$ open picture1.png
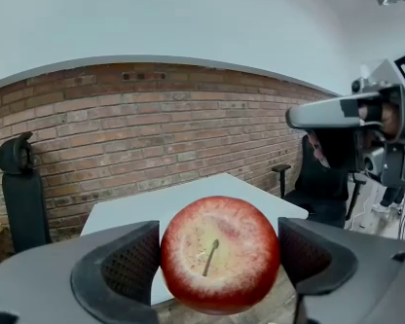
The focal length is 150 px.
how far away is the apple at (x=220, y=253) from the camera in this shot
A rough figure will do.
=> 8 cm
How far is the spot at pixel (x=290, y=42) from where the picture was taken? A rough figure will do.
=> 86 cm
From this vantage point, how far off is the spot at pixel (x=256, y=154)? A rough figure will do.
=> 106 cm
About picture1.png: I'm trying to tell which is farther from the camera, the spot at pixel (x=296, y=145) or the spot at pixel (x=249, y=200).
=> The spot at pixel (x=296, y=145)
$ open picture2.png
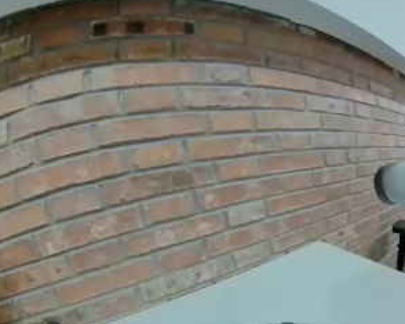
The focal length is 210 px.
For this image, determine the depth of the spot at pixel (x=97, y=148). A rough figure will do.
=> 43 cm
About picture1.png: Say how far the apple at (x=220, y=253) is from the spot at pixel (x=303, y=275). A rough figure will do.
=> 5 cm
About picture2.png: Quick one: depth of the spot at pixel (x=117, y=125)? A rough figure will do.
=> 44 cm
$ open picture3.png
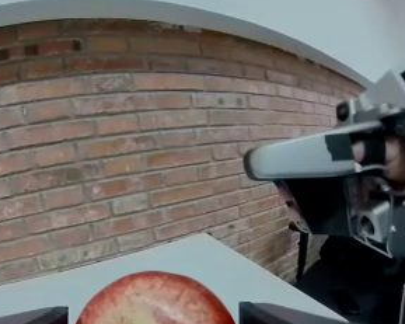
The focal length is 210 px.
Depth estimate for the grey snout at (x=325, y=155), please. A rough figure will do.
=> 14 cm
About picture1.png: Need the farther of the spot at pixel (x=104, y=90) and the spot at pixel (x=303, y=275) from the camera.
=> The spot at pixel (x=104, y=90)
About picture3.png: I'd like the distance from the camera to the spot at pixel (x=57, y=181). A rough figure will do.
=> 45 cm
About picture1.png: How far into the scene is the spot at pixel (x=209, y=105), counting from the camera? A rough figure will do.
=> 84 cm
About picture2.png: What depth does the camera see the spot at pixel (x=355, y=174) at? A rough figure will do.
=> 63 cm
